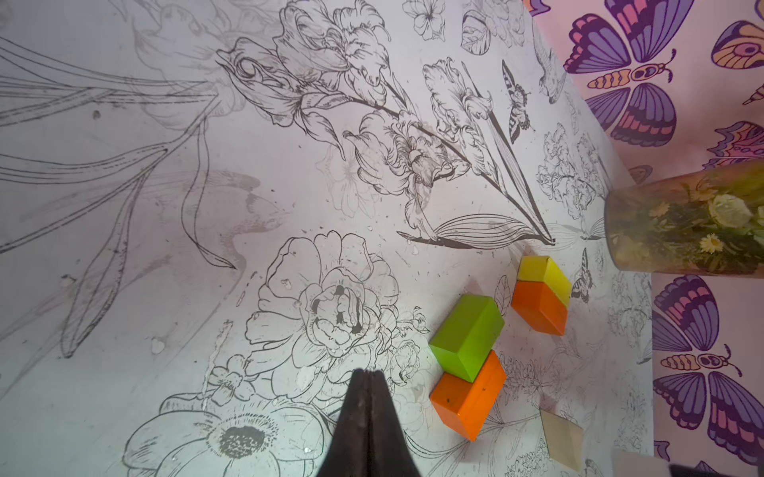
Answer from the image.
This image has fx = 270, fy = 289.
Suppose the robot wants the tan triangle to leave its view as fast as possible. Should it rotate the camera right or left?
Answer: Left
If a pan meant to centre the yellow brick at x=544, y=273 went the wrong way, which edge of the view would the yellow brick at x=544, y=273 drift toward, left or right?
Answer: Right
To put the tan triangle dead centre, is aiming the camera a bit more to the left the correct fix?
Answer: No
